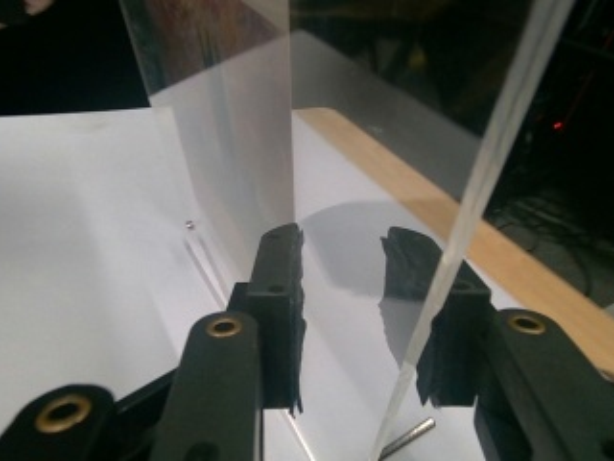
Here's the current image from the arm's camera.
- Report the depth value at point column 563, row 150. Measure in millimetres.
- 1873 mm
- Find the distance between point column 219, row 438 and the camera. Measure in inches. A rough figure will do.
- 2 in
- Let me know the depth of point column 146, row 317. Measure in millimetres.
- 293 mm
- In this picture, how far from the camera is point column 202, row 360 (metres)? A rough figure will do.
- 0.06 m
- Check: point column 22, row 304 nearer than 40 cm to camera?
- yes
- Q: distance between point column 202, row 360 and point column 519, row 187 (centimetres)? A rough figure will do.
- 210 cm
